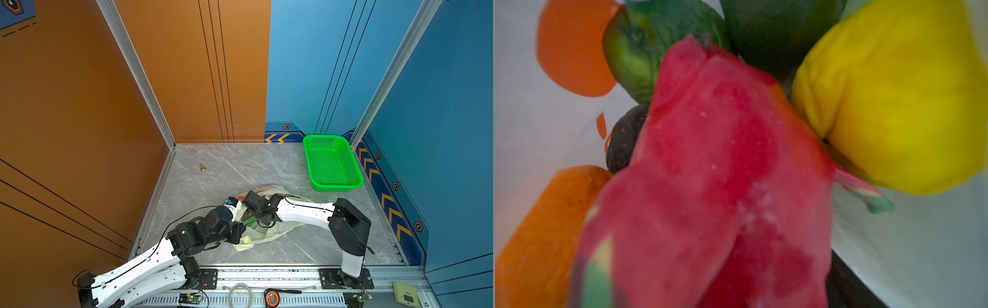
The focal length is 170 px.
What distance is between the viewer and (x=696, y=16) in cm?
8.2

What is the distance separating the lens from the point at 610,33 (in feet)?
0.261

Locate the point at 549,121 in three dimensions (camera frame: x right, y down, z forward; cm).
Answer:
(-25.4, -3.5, 23.4)

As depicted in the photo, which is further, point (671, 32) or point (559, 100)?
point (559, 100)

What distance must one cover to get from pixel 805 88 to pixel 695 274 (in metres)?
0.074

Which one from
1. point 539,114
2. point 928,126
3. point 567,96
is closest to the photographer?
point 928,126

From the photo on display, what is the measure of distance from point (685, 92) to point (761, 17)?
4.7 centimetres

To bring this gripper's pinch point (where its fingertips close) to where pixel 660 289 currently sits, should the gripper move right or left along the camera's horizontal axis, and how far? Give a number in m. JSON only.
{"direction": "left", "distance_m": 0.020}

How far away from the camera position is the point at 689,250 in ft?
0.170

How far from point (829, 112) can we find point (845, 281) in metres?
0.057

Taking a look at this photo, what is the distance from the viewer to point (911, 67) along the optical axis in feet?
0.166

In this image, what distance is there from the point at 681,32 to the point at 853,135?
8.3 cm

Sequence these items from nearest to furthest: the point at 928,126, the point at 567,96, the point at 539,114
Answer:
the point at 928,126, the point at 567,96, the point at 539,114

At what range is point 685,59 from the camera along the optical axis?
2.55 inches

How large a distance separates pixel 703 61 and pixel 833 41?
4.8 centimetres

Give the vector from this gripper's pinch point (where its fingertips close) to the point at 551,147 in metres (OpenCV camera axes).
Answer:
(-0.257, -0.052, 0.146)

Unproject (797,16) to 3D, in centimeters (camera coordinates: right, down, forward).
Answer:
(2.5, -5.1, 7.1)

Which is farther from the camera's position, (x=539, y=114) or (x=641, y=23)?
(x=539, y=114)

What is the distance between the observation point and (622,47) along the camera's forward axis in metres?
0.078

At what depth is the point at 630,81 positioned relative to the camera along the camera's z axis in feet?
0.272

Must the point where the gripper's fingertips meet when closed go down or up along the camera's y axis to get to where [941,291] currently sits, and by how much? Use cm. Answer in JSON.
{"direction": "down", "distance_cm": 2.5}

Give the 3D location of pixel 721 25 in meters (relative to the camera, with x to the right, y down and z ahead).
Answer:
(-0.007, -0.059, 0.088)

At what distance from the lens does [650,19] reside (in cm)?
7.8

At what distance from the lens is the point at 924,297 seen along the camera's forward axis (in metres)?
0.100

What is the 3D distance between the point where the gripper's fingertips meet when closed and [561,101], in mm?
276

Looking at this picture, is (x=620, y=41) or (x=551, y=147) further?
(x=551, y=147)
